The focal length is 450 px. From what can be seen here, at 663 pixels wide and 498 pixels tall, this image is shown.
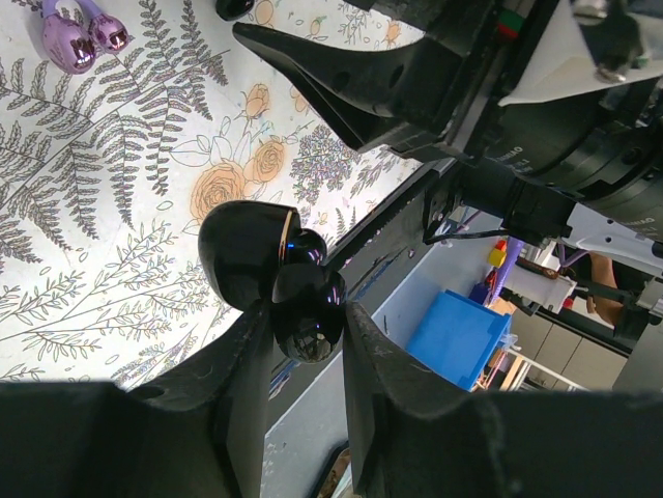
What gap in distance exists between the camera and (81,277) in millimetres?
201

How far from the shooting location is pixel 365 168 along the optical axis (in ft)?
1.228

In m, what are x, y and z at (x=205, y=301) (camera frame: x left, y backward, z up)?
(0.080, -0.279, -0.033)

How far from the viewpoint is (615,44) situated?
0.289 ft

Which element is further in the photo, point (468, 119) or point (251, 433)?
point (468, 119)

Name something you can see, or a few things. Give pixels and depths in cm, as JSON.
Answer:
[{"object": "glossy black charging case", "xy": [250, 250], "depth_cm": 12.8}]

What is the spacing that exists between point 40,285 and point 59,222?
0.030 metres

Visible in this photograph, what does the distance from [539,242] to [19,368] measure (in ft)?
1.597

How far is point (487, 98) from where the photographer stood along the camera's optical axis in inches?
4.96

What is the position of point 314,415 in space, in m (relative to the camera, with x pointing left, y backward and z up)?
(0.020, -0.508, -0.191)

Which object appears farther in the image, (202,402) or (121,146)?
(121,146)

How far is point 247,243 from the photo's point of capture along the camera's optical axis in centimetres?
12.8

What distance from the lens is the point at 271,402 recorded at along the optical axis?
0.407 metres

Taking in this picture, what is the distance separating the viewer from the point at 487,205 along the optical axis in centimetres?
55.2

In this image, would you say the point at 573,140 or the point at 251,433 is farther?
the point at 573,140

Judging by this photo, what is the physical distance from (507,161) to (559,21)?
6.2cm

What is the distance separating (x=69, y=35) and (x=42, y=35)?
0.011 metres

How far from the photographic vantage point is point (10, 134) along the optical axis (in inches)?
6.12
